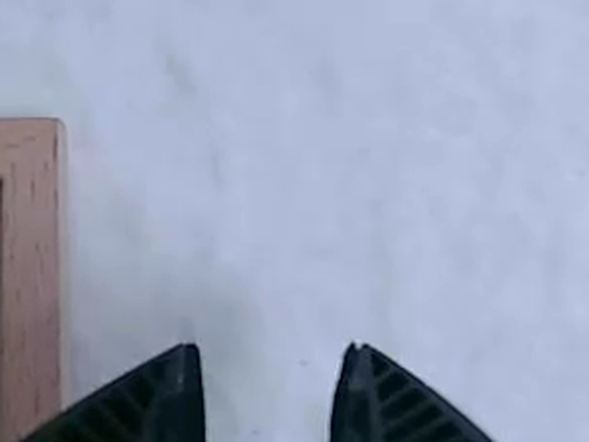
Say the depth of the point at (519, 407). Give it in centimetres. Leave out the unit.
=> 15.3
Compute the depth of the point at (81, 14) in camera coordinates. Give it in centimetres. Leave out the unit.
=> 15.4
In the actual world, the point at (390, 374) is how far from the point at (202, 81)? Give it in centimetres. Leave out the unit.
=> 6.3
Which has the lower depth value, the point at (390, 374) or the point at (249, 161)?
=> point at (390, 374)
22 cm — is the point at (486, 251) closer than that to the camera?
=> yes
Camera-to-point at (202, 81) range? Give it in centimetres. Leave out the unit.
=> 15.4
